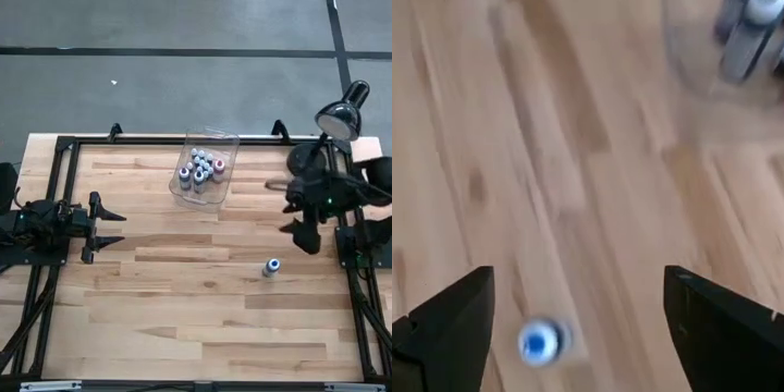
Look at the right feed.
Is the blue-capped bottle near (538, 340) on the gripper's right or left side? Reply in plain English.
=> Looks like left.
The blue-capped bottle near (538, 340) — how far ahead of the fingertips along the approach axis? Reply in plain English.
=> Approximately 132 millimetres.
